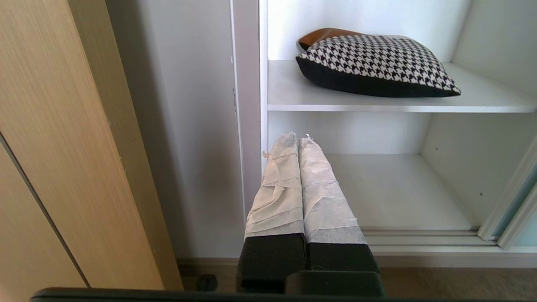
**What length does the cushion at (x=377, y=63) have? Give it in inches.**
15.3 in.

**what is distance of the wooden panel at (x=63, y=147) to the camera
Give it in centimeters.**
30.0 cm.

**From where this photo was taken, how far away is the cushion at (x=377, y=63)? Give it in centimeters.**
70.7 cm.

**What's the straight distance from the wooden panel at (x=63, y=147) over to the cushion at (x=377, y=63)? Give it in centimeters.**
69.1 cm.

